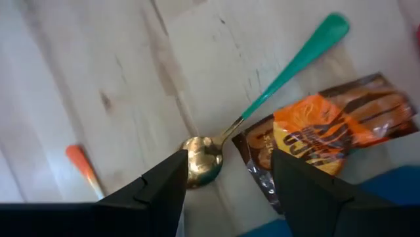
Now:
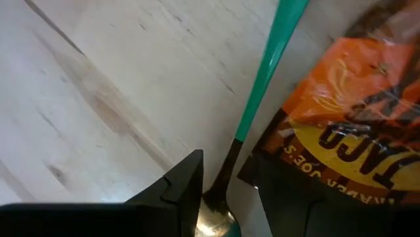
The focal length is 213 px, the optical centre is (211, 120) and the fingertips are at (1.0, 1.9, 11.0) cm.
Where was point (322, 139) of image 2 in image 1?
[285, 138]
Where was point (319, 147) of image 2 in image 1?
[282, 142]
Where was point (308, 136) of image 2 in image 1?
[279, 134]
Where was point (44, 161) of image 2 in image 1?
[99, 89]
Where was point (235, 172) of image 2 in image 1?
[231, 136]
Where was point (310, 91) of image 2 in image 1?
[289, 112]
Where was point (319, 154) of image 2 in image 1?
[281, 145]
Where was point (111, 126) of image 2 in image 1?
[164, 86]
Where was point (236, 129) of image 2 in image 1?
[242, 112]
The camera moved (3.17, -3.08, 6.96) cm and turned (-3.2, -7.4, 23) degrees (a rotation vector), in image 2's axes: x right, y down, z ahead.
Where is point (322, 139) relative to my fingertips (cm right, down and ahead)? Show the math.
In image 1: (285, 138)
Lens distortion: small
Corrected for the turn = (285, 138) rotated by (3.2, 7.4, -23) degrees = (316, 89)
Shift in y = 89 − 139 = -50 px
Pixels from centre = 89 − 120 = -31 px
Depth = (focal length × move down − pixels from centre × move ahead) ÷ shift = (213 × (-3.08) − (-31) × 6.96) ÷ (-50) = (-656.04 − (-215.76)) ÷ (-50) = -440.28 ÷ (-50) = 8.8 cm
Right of the camera = (x − centre x) × depth ÷ focal length = (322 − 211) × 8.8 ÷ 213 = 4.6 cm
Down from the camera = (y − centre y) × depth ÷ focal length = (139 − 120) × 8.8 ÷ 213 = 0.8 cm
Offset = (right, down, depth) − fingertips = (4.6, 0.8, 8.8) − (1.0, 1.9, 11.0) = (3.6, -1.1, -2.2) cm
If I closed now, would that point be between the fingertips? maybe
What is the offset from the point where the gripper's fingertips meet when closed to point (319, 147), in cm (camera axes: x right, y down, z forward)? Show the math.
In image 1: (282, 142)
Lens distortion: small
Corrected for the turn = (282, 142) rotated by (3.2, 7.4, -23) degrees = (314, 95)
Shift in y = 95 − 147 = -52 px
Pixels from centre = 95 − 120 = -25 px
Depth = (focal length × move down − pixels from centre × move ahead) ÷ shift = (213 × (-3.08) − (-25) × 6.96) ÷ (-52) = (-656.04 − (-174)) ÷ (-52) = -482.04 ÷ (-52) = 9.3 cm
Right of the camera = (x − centre x) × depth ÷ focal length = (319 − 211) × 9.3 ÷ 213 = 4.7 cm
Down from the camera = (y − centre y) × depth ÷ focal length = (147 − 120) × 9.3 ÷ 213 = 1.2 cm
Offset = (right, down, depth) − fingertips = (4.7, 1.2, 9.3) − (1.0, 1.9, 11.0) = (3.7, -0.7, -1.7) cm
If I closed now, would that point be between the fingertips? maybe
